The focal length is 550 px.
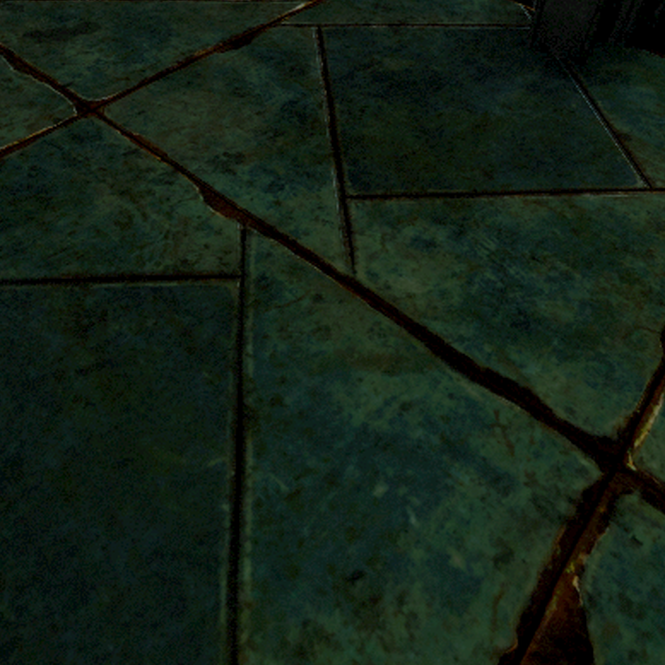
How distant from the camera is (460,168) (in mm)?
3759

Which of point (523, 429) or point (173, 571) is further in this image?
point (523, 429)

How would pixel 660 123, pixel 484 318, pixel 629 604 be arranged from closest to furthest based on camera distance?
pixel 629 604, pixel 484 318, pixel 660 123

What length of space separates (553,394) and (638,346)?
62cm

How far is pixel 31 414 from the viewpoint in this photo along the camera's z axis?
2.81 m

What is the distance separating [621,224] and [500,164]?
93cm

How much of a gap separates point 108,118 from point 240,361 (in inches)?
96.5

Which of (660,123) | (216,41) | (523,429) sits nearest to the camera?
(523,429)

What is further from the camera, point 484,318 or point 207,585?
point 484,318

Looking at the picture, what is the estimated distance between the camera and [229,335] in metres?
3.02

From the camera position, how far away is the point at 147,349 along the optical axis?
2989 mm

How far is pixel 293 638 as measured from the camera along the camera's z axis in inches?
90.0

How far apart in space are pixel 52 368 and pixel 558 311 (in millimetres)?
2733

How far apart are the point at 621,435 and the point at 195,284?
2.39 metres

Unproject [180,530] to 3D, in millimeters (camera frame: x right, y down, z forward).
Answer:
(-632, 812, 2504)

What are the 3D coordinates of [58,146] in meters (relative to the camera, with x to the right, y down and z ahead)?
(-1.96, -1.36, 3.93)

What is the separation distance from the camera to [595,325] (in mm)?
3020

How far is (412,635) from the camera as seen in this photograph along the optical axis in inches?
89.6

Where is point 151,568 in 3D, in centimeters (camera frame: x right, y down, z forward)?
(-72, 93, 243)

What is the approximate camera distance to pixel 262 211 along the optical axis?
3.54m

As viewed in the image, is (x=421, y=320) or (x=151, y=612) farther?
(x=421, y=320)

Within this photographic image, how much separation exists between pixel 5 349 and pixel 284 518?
1.72 metres

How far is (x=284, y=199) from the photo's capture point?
11.8ft
